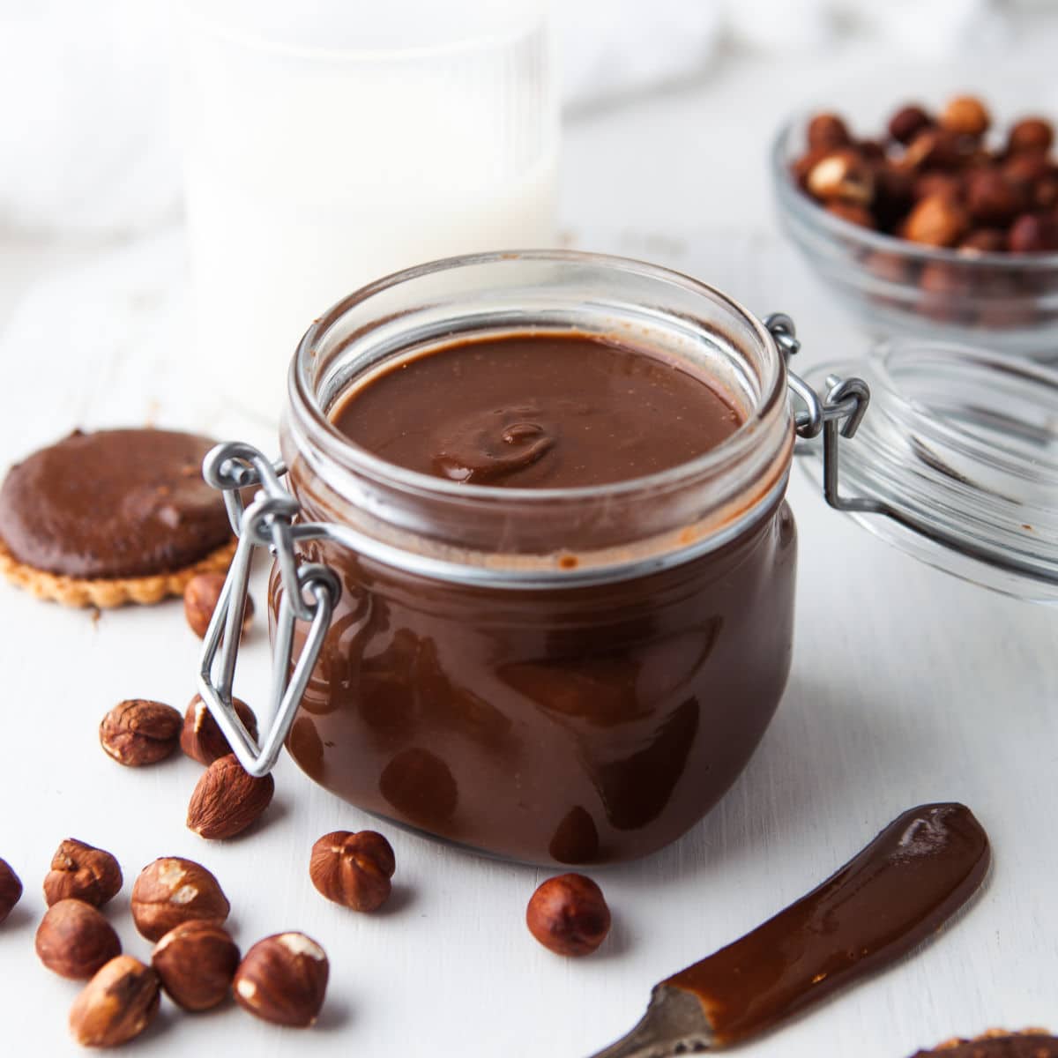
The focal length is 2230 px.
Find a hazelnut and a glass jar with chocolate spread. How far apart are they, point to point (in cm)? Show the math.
Hazelnut: pixel (175, 896), depth ≈ 39.5 cm
Glass jar with chocolate spread: pixel (531, 554), depth ≈ 36.9 cm
Gap across the image ≈ 8.8 cm
Depth gap = 39.5 - 36.9 = 2.6 cm
Total distance = sqrt(gap across the image^2 + depth gap^2) = sqrt(8.8^2 + 2.6^2) = 9.2 cm
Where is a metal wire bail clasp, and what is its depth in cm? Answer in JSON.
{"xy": [293, 603], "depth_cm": 37.9}
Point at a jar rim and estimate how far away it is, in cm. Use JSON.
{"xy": [529, 495], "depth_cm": 36.6}
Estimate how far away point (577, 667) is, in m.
0.378
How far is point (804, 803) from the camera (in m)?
0.428
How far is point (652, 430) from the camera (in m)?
0.405
